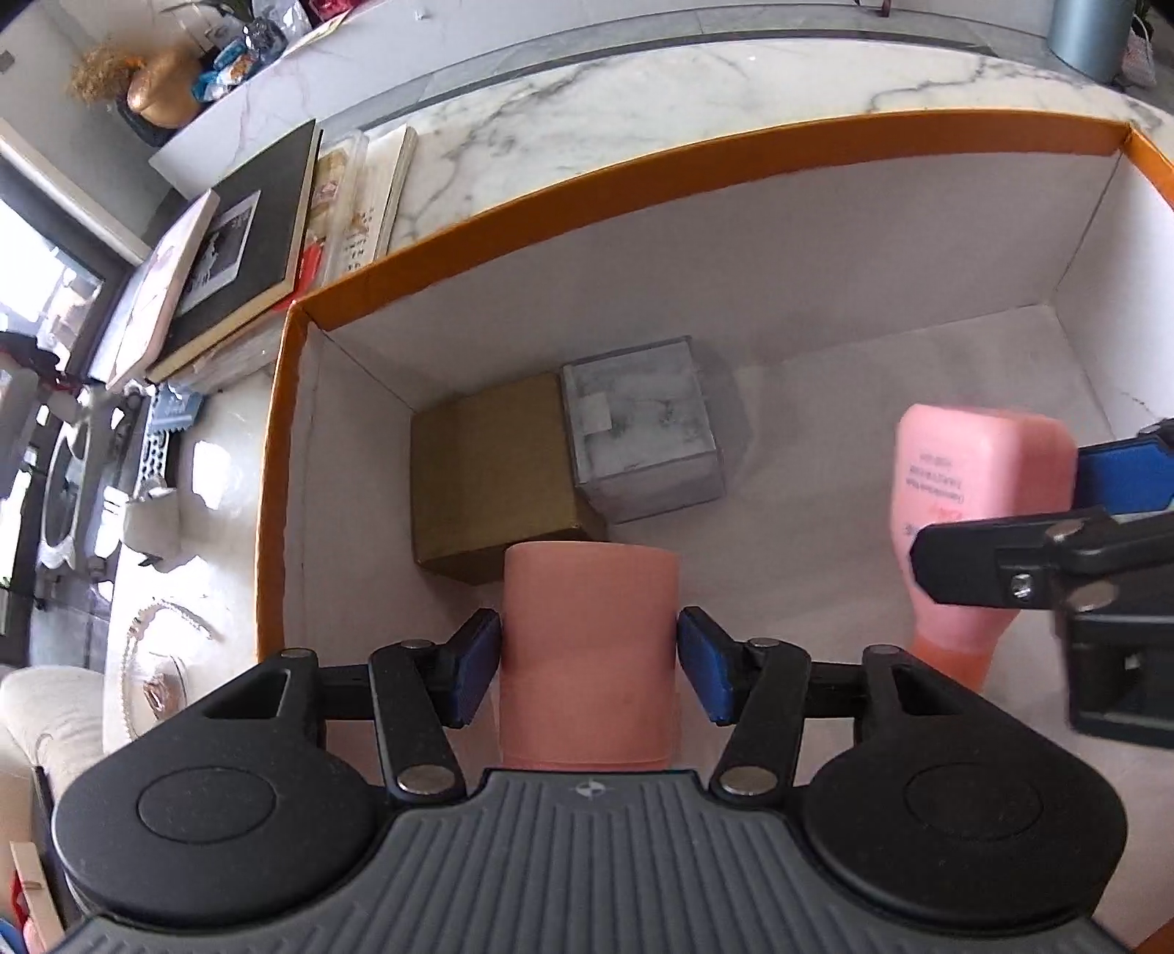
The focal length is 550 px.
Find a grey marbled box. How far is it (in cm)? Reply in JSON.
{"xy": [637, 427], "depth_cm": 17.0}
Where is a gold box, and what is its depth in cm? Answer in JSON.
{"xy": [491, 475], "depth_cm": 17.6}
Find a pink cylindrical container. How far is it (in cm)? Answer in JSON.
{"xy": [588, 644], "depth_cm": 13.1}
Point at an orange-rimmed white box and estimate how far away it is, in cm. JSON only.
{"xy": [661, 158], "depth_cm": 11.5}
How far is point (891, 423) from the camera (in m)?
0.187
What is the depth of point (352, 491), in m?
0.151
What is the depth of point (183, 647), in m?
0.258
